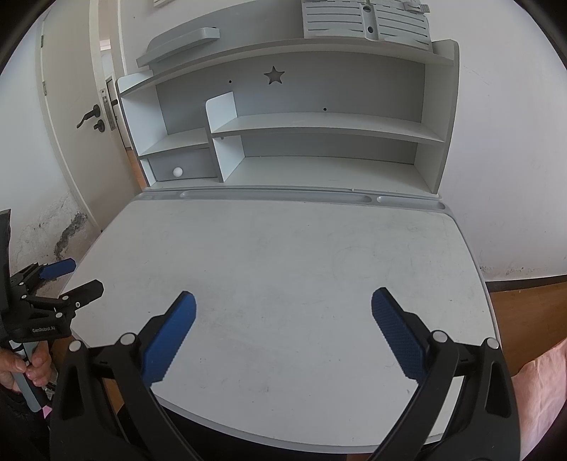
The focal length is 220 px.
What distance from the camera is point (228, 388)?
179mm

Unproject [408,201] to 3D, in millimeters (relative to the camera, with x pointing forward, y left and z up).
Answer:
(379, -246, 64)

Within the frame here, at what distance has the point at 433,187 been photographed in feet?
1.27

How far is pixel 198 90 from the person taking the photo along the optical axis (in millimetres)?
464

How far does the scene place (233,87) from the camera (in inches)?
17.73

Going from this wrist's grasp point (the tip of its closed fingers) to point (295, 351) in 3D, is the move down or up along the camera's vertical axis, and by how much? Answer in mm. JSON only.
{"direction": "down", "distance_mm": 89}

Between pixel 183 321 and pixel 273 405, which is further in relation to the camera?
pixel 273 405

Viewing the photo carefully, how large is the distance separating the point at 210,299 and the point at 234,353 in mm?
82

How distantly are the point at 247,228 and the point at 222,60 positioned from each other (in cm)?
38.3

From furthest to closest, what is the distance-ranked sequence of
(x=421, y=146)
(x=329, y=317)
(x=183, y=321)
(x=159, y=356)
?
1. (x=421, y=146)
2. (x=329, y=317)
3. (x=183, y=321)
4. (x=159, y=356)

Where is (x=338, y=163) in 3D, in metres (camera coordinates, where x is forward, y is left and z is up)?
(0.509, -0.133, 0.172)

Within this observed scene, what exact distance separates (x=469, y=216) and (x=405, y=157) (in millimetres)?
373

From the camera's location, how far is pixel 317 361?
196mm

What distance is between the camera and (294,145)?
1.764ft

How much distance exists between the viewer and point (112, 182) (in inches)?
23.22

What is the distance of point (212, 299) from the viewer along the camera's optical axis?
0.26 m

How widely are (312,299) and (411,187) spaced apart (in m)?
0.34

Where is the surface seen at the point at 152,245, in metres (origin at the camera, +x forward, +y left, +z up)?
(0.351, 0.245, -0.022)

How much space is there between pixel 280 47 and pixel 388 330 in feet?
1.50

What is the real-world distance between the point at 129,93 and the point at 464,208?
1055mm

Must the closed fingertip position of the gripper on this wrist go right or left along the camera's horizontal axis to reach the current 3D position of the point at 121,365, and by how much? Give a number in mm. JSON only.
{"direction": "left", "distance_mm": 54}

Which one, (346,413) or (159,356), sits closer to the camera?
(159,356)

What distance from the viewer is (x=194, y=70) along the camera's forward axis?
42.2 centimetres

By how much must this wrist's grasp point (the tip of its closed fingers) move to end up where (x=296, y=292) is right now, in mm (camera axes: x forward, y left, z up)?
(133, -14, -36)

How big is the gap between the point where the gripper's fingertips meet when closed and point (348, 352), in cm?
13.1

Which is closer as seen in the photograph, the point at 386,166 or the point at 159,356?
the point at 159,356

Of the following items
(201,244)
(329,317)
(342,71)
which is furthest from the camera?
(342,71)
